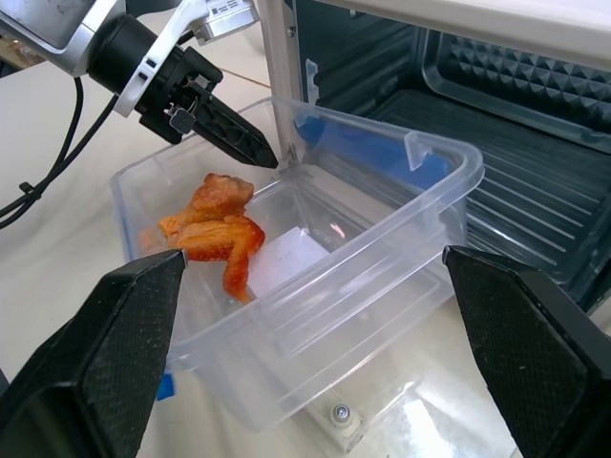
camera depth of point (344, 405) = 0.210m
est. distance point (448, 29) to point (521, 187) = 0.165m
estimated depth of point (448, 29) = 0.171m
point (508, 246) distance from point (298, 146) = 0.172m
distance camera to point (506, 220) = 0.263m
farther object (point (521, 187) | point (158, 77)) = point (521, 187)
point (508, 246) distance from viewpoint = 0.247m
